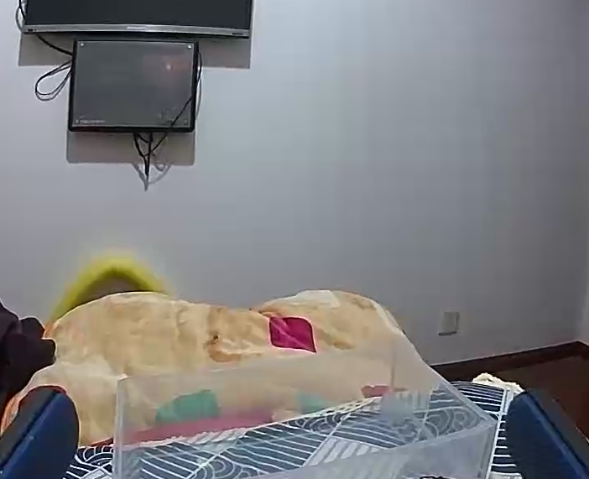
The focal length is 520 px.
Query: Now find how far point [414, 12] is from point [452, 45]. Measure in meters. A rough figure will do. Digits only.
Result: 0.2
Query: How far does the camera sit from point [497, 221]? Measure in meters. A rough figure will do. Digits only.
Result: 2.0
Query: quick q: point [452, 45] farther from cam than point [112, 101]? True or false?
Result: True
